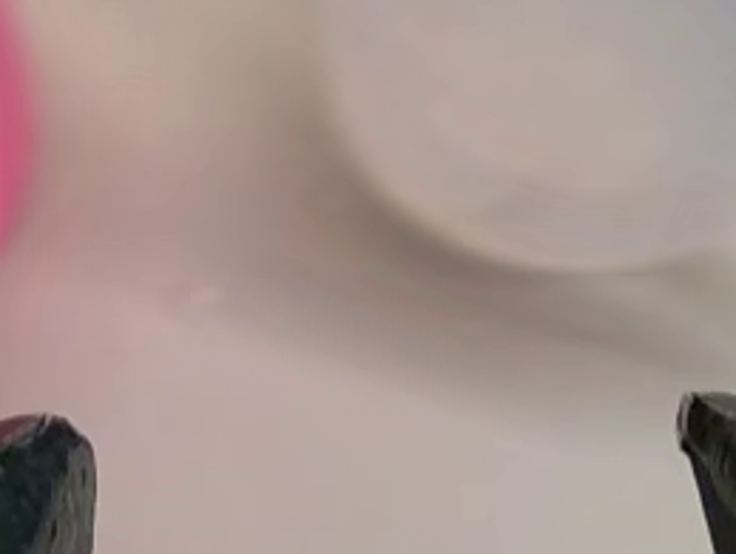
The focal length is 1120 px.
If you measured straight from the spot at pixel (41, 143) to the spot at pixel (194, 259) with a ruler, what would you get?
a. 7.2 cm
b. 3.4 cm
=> b
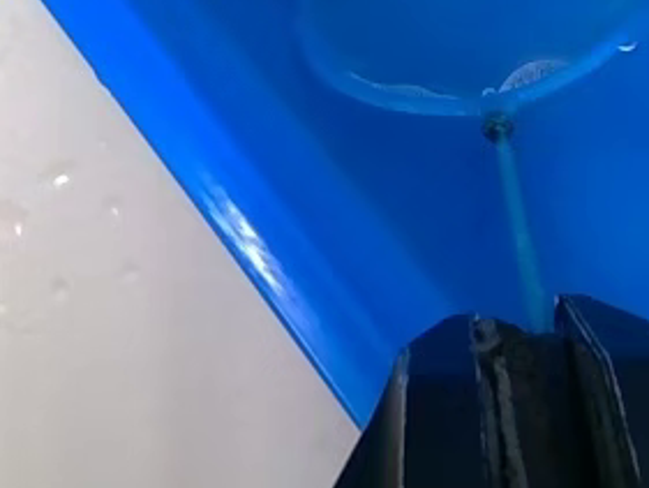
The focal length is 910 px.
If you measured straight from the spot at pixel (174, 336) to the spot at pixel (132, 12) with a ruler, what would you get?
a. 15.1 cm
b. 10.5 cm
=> b
